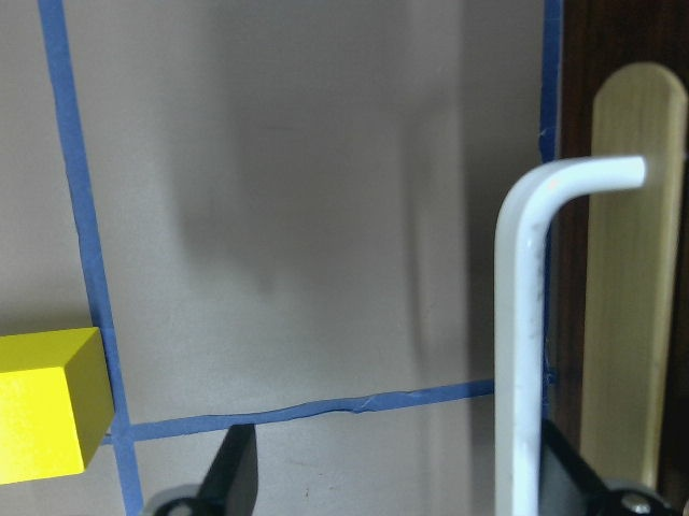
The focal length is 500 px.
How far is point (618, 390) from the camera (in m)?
0.14
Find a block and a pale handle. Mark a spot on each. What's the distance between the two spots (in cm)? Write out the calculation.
Block: at (56, 397), depth ~ 20.8 cm
Pale handle: at (539, 194), depth ~ 11.4 cm
Difference across the image ~ 18.0 cm
Depth difference = 20.8 - 11.4 = 9.4 cm
Straight-line distance = sqrt(difference across the image**2 + depth difference**2) = sqrt(18.0**2 + 9.4**2) = 20.3 cm
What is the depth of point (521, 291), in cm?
11.8
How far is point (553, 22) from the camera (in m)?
0.26
